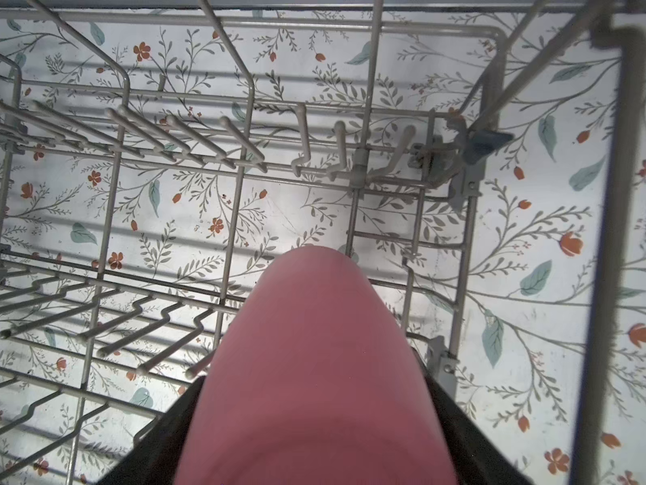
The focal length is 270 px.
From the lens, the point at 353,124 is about 9.2 inches away.
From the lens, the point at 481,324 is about 8.6 inches away.
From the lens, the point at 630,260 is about 8.1 inches away.
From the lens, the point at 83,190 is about 10.4 inches away.
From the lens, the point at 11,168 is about 10.8 inches away.
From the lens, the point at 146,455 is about 2.5 inches away.
